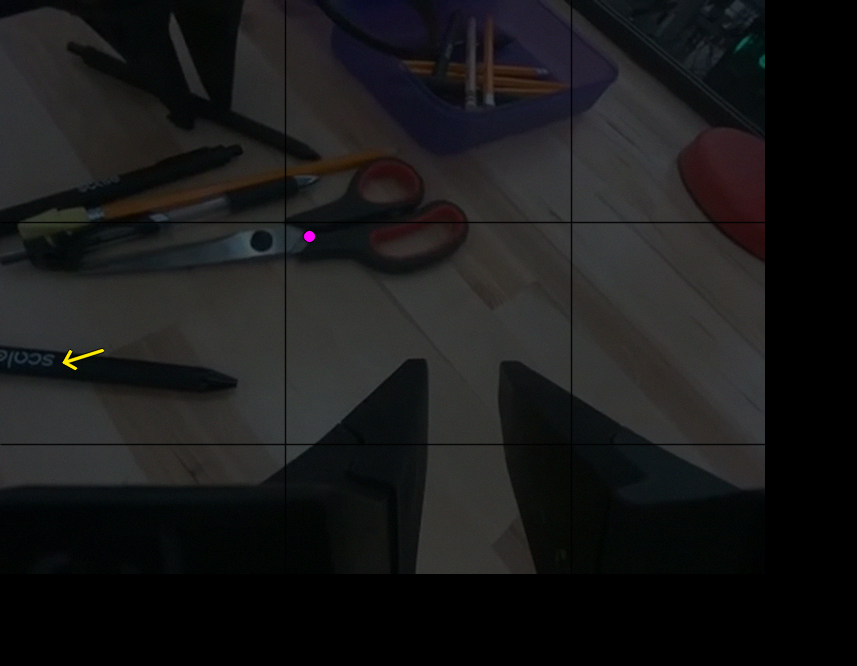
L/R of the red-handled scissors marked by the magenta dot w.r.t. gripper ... left
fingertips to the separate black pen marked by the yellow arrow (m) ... 0.16
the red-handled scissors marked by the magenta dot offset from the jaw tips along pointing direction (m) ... 0.16
